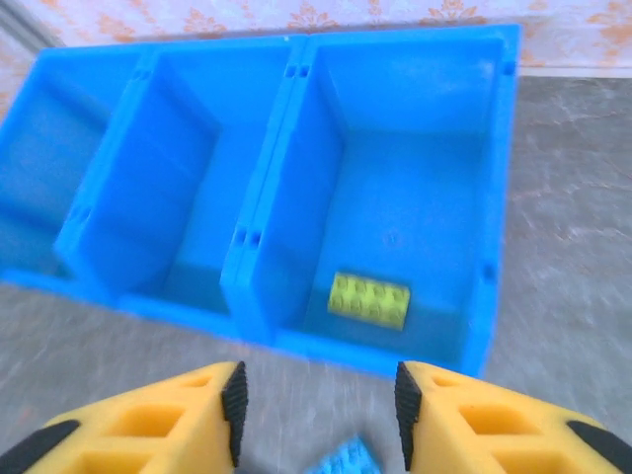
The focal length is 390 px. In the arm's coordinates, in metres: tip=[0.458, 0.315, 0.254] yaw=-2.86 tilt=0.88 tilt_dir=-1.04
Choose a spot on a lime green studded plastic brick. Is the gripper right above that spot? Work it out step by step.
Lime green studded plastic brick: at (367, 300)
Where the gripper would land: (407, 388)
Error right in the picture ≈ -0.025 m
Error up in the picture ≈ 0.068 m
Picture right, in the arm's axes = (cos(yaw), sin(yaw)) = (cos(-2.86), sin(-2.86)) = (-0.961, -0.278)
Picture up, in the arm's axes = (-sin(yaw), cos(yaw)) = (0.278, -0.961)
Move = error right · picture right + error up · picture up = -0.025 · (-0.961, -0.278) + 0.068 · (0.278, -0.961) = (0.043, -0.058) m
Goal = tip + move = (0.458, 0.315) + (0.043, -0.058) = (0.501, 0.257) m
Distance to move = √(0.043² + (-0.058)²) = 0.072 m
Lined up (within 0.02 m)? 0.072 ≥ 0.02, so no
